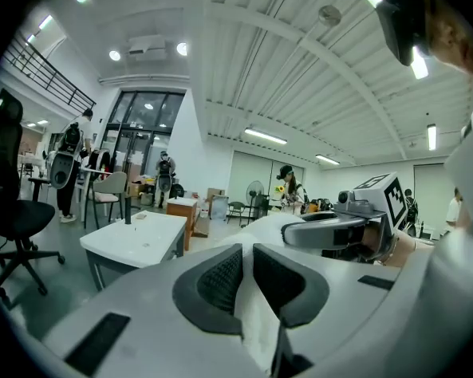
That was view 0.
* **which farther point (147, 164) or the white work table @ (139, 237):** point (147, 164)
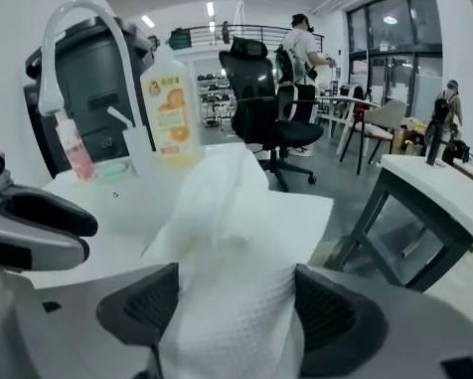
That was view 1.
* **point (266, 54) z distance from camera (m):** 0.97
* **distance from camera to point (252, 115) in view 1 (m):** 0.82
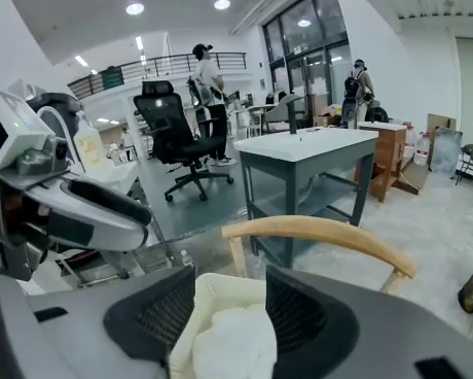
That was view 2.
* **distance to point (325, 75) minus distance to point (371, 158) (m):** 2.91
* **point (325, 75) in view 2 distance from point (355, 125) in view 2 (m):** 2.41
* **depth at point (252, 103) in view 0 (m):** 2.18
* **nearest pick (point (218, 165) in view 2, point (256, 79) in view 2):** point (218, 165) in view 2
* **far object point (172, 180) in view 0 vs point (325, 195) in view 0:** point (325, 195) in view 0
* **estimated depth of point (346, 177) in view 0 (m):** 4.11
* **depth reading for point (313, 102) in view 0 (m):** 1.68
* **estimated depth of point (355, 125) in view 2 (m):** 2.47
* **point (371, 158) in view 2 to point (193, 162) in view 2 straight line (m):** 1.38
